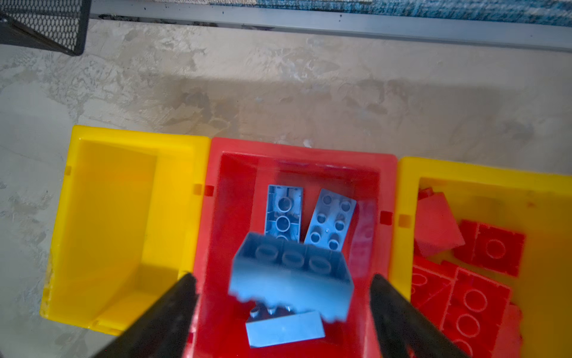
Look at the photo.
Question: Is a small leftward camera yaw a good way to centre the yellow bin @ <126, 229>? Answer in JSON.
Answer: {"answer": "yes"}

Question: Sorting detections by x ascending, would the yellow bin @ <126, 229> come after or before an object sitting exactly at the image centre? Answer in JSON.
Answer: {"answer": "before"}

